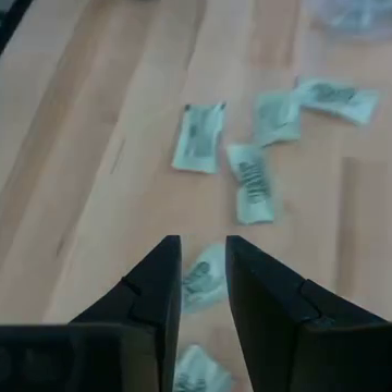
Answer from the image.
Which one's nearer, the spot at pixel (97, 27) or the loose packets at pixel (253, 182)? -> The loose packets at pixel (253, 182).
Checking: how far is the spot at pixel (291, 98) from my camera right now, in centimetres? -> The spot at pixel (291, 98) sits about 28.5 cm away.
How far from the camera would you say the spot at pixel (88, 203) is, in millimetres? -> 259 mm or so.
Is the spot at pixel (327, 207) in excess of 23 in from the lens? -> no
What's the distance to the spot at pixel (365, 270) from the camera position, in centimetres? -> Roughly 22.8 cm from the viewpoint.
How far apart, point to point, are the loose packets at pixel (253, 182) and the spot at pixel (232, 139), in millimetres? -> 41 mm or so.
